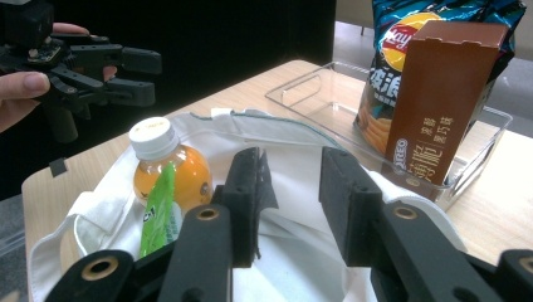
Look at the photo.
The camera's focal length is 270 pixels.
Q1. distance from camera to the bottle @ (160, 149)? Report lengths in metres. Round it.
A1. 0.19m

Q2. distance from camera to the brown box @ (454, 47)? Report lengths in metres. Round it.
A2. 0.18m

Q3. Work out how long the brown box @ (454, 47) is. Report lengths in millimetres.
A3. 123mm

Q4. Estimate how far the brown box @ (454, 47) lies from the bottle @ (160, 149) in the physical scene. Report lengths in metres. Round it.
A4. 0.21m

